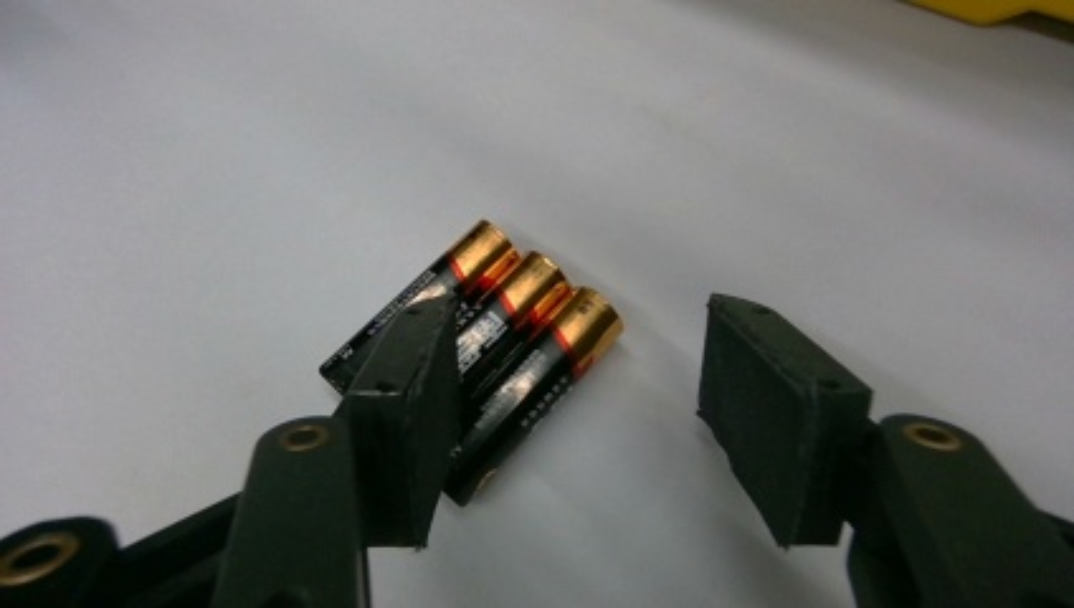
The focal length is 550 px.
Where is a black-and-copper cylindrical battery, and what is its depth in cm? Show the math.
Pixel: (530, 290)
Edge pixels: (474, 318), (518, 351)
Apparent span = sqrt((518 - 474)^2 + (351 - 318)^2) = 55 px
Real span ≈ 1.2 cm
Distance = focal length * real span / apparent span = 550 * 1.2 / 55 = 12.0 cm
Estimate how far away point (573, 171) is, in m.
0.15
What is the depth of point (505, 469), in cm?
11.1
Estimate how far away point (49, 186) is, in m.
0.17
